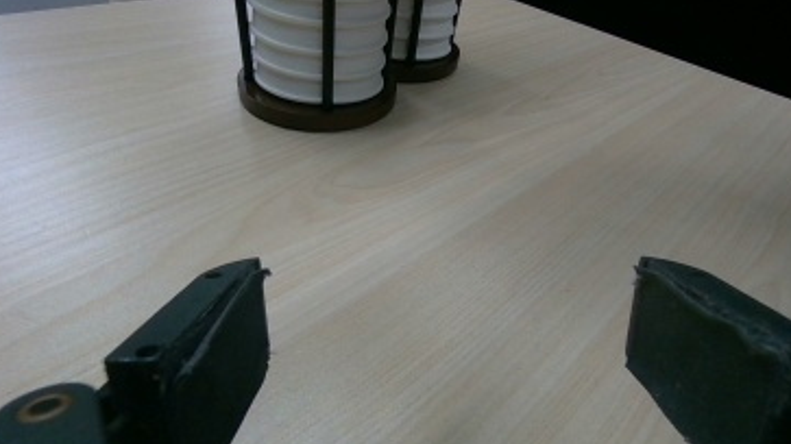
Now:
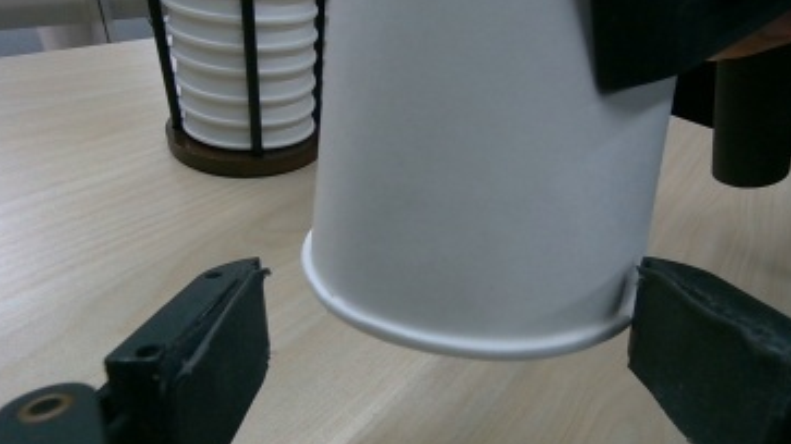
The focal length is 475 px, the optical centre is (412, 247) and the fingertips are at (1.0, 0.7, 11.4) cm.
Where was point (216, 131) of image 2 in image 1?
[288, 83]
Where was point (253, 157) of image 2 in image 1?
[323, 112]
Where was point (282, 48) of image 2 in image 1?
[357, 1]
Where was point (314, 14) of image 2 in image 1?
out of view
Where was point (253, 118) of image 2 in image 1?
[326, 72]
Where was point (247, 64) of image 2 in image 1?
[324, 15]
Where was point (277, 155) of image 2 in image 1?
[347, 111]
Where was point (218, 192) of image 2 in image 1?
[289, 145]
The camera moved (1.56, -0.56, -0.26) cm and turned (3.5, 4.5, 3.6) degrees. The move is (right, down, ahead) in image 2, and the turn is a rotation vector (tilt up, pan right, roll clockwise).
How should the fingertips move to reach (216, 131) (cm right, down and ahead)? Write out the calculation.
Match in image 1: (288, 83)
Lens distortion: small
Without the rotation = (288, 83) rotated by (-3.5, -4.5, -3.6) degrees = (241, 121)
Disparity in x = 241 - 216 = 25 px
Pixels from centre = 241 - 412 = -171 px
Depth = (focal length · move right - pixels from centre · move ahead) / disparity = (475 · 1.56 - (-171) · (-0.26)) / 25 = (741 - 44.46) / 25 = 696.54 / 25 = 27.9 cm
Right of the camera = (x - centre x) · depth / focal length = (216 - 412) · 27.9 / 475 = -11.5 cm
Down from the camera = (y - centre y) · depth / focal length = (131 - 247) · 27.9 / 475 = -6.8 cm
From the fingertips = (right, down, depth) - fingertips = (-11.5, -6.8, 27.9) - (1.0, 0.7, 11.4) = (-12.5, -7.5, 16.5) cm
Would the fingertips close on that exact spot? no
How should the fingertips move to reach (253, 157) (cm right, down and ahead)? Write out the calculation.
Match in image 1: (323, 112)
Lens distortion: small
Without the rotation = (323, 112) rotated by (-3.5, -4.5, -3.6) degrees = (278, 148)
Disparity in x = 278 - 253 = 25 px
Pixels from centre = 278 - 412 = -134 px
Depth = (focal length · move right - pixels from centre · move ahead) / disparity = (475 · 1.56 - (-134) · (-0.26)) / 25 = (741 - 34.84) / 25 = 706.16 / 25 = 28.2 cm
Right of the camera = (x - centre x) · depth / focal length = (253 - 412) · 28.2 / 475 = -9.4 cm
Down from the camera = (y - centre y) · depth / focal length = (157 - 247) · 28.2 / 475 = -5.3 cm
From the fingertips = (right, down, depth) - fingertips = (-9.4, -5.3, 28.2) - (1.0, 0.7, 11.4) = (-10.4, -6.0, 16.8) cm
Would the fingertips close on that exact spot? no
